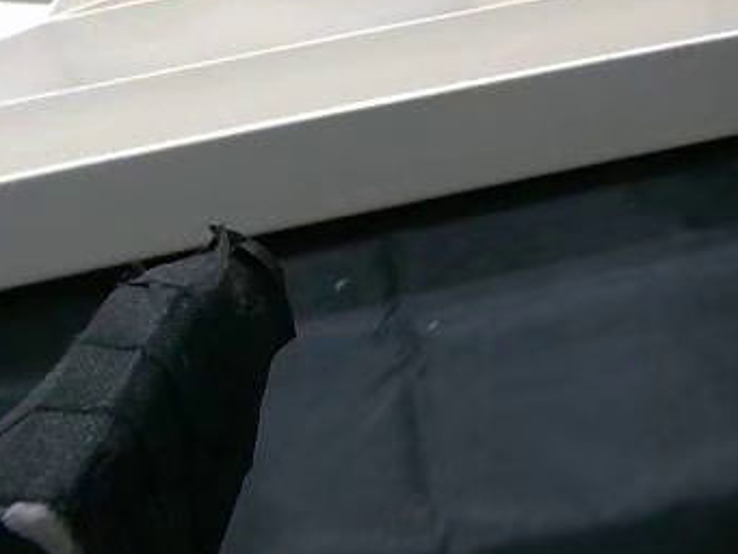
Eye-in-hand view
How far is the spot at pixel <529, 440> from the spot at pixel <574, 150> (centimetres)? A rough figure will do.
My estimate is 8 cm.
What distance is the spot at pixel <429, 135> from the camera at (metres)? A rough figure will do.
Roughly 0.21 m from the viewpoint.
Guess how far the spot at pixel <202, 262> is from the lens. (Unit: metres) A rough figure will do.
I'd say 0.09 m.
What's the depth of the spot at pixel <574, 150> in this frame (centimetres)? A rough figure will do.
21 cm, roughly.
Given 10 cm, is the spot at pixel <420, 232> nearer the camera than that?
no
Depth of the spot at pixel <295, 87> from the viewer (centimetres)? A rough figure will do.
Depth: 23 cm.
